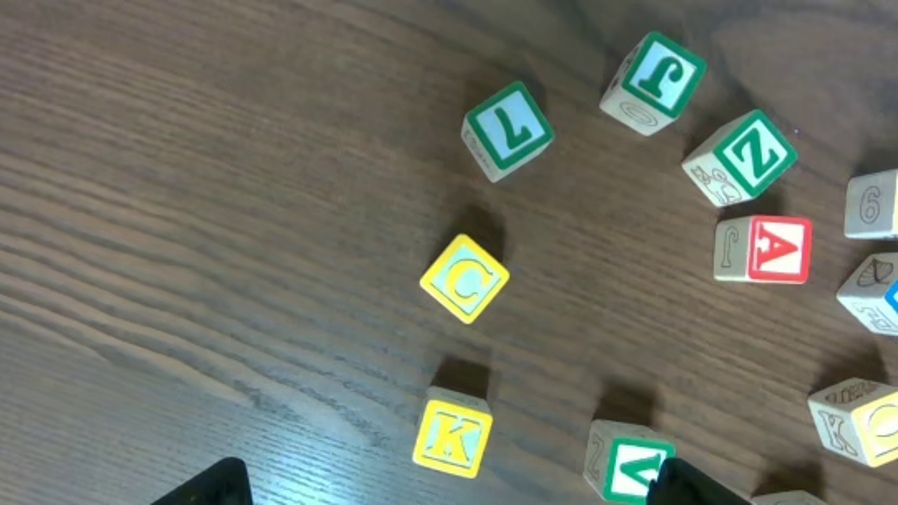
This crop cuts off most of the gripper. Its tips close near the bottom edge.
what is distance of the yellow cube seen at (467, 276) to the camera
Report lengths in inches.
9.4 inches

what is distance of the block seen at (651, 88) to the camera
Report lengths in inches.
9.4 inches

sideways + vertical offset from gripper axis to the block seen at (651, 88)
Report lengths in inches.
Right 3.6 inches, then up 2.0 inches

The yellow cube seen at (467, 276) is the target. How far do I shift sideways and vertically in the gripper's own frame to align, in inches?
Right 0.4 inches, then down 0.9 inches

